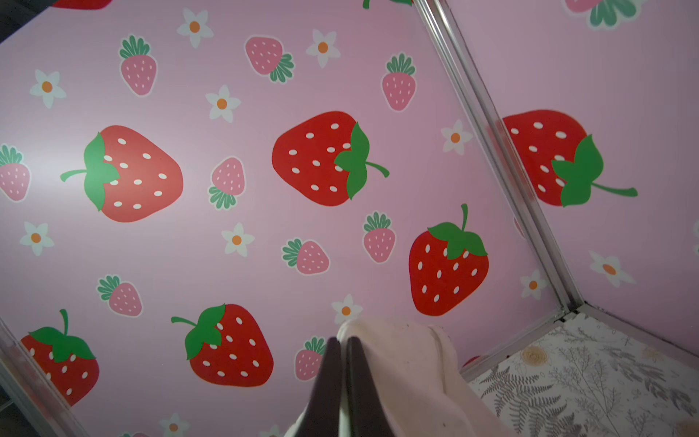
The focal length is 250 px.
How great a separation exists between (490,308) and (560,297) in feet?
0.444

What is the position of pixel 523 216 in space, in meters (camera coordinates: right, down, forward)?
(0.351, 0.008, 0.482)

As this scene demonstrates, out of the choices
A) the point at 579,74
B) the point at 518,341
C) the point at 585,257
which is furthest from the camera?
the point at 518,341

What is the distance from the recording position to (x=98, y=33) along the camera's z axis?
434mm

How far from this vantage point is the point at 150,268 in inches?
18.79

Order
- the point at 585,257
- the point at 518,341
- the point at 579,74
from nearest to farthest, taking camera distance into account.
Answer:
the point at 579,74 → the point at 585,257 → the point at 518,341

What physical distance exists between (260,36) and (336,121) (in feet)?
0.649

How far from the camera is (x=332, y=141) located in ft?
1.542

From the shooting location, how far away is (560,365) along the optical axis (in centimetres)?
39.6

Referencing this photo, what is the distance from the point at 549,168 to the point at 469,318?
30.8 centimetres

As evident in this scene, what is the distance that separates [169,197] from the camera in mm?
466

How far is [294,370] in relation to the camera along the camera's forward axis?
0.512m

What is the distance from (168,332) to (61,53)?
0.516 metres

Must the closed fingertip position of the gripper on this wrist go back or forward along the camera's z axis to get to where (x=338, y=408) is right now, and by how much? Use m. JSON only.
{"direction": "back", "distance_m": 0.032}

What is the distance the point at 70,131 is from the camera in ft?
1.462

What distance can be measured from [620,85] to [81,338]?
0.933 meters

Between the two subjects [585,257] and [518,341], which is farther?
[518,341]

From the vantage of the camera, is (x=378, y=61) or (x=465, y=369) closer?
(x=378, y=61)

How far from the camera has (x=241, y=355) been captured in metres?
0.504

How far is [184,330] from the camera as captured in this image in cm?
49.3

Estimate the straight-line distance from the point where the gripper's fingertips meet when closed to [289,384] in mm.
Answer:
523

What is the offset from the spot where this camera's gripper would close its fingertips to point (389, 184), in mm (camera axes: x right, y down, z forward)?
(87, -102, 389)

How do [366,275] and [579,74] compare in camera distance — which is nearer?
[579,74]

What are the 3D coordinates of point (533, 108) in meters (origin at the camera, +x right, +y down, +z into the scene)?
(0.294, -0.152, 0.383)

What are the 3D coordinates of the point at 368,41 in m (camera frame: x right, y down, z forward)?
(0.043, -0.299, 0.456)

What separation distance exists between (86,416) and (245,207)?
1.732 feet

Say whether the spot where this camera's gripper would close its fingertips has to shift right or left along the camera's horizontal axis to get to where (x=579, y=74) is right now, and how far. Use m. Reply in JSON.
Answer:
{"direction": "right", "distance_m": 0.291}
